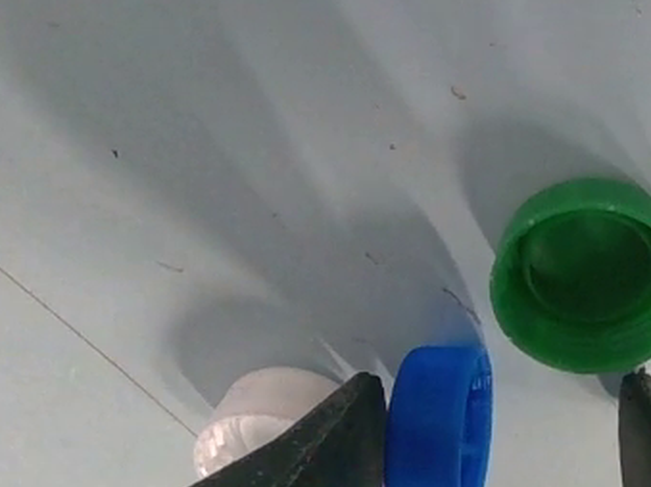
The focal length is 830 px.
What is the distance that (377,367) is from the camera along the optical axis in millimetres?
154

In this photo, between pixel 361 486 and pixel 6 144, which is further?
pixel 6 144

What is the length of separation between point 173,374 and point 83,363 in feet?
0.060

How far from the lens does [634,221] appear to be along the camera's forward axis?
119 mm

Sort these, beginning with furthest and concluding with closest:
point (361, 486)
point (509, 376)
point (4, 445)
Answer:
point (4, 445) → point (509, 376) → point (361, 486)

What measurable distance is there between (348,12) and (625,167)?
0.152ft

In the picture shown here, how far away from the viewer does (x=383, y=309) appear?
0.147 meters

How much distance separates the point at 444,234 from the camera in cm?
13.5

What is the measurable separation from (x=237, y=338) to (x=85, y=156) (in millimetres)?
41

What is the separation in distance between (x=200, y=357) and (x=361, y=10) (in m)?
0.076

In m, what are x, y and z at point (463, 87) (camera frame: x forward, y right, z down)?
(0.122, 0.021, -0.023)

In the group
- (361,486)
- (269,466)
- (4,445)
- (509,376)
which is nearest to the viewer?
(269,466)

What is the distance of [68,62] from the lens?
0.457ft

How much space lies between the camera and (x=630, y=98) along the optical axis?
0.376 feet

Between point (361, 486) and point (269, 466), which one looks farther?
point (361, 486)

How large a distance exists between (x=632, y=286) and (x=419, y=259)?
36 millimetres

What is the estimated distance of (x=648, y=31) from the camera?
0.359 ft

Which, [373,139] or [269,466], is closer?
[269,466]

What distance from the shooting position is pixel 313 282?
14.8cm

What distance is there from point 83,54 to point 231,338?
0.055 meters

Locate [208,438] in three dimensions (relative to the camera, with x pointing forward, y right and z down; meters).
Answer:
(0.155, -0.020, 0.035)

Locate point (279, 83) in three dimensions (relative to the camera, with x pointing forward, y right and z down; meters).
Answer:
(0.130, -0.006, -0.024)

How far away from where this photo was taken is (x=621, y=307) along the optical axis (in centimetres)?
12.7
